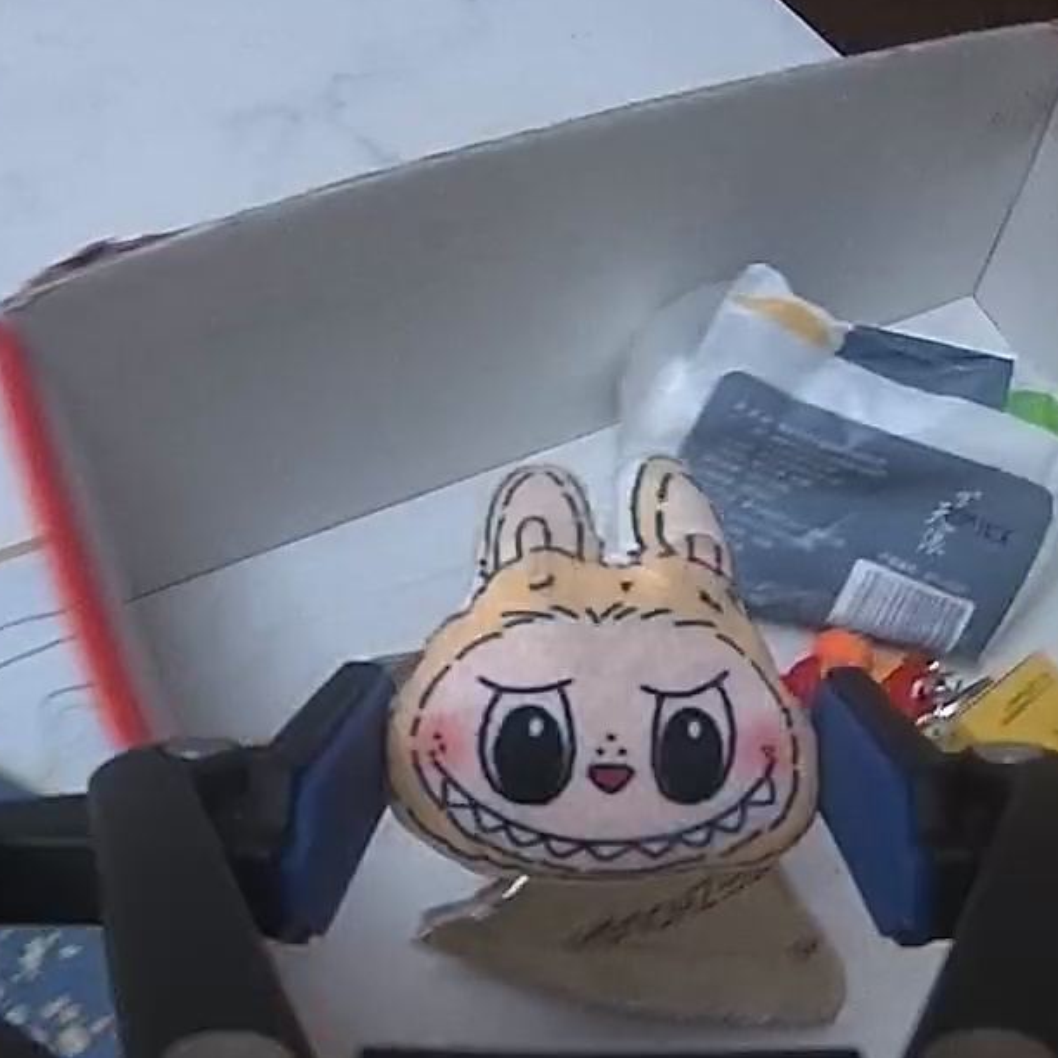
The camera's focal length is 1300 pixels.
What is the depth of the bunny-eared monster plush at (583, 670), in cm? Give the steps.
Real size ≈ 4.4 cm
Edge pixels: (409, 680), (772, 660)
Apparent size = √((772 − 409)² + (680 − 660)²) = 364 px
Depth = focal length × real size / apparent size = 1300 × 4.4 / 364 = 15.7 cm
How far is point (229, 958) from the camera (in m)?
0.070
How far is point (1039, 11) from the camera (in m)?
1.927
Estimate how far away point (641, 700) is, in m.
0.146
